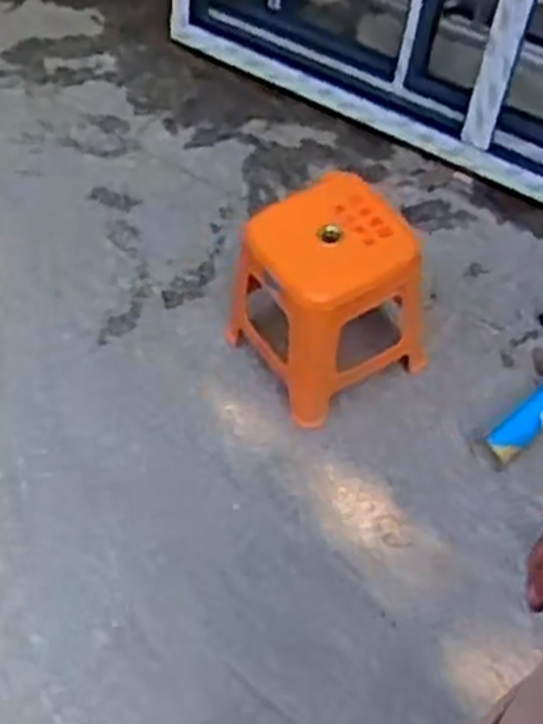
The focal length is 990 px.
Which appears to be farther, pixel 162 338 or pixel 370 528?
pixel 162 338

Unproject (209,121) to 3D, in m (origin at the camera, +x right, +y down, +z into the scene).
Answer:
(-0.149, -0.560, 2.420)

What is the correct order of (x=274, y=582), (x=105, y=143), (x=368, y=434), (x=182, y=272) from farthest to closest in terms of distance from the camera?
(x=105, y=143) > (x=182, y=272) > (x=368, y=434) > (x=274, y=582)

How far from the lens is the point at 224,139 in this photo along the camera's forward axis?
2.394 m

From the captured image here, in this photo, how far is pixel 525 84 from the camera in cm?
270.6

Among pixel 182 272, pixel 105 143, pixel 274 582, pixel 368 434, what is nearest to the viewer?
pixel 274 582

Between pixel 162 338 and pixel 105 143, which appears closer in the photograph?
pixel 162 338

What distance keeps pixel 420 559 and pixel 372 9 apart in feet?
5.476

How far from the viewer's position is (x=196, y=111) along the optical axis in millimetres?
2440

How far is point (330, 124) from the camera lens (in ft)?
8.078

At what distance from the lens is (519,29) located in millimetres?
2231

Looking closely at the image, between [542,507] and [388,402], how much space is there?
13.65 inches

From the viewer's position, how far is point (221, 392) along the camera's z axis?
194.2 cm

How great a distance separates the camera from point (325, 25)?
2.710 m

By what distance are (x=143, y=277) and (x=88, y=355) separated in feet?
0.768

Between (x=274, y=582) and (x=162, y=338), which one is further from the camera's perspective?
(x=162, y=338)

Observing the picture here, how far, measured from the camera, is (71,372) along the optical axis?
1.958 meters

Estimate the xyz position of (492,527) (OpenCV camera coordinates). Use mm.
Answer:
(399, 302, 1789)

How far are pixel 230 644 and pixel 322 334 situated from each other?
565 millimetres

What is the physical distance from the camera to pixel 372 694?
1.591m

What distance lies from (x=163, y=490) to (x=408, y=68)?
4.150 ft

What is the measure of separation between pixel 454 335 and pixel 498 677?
732 millimetres

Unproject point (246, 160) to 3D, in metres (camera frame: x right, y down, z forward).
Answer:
(-0.061, -0.461, 2.384)
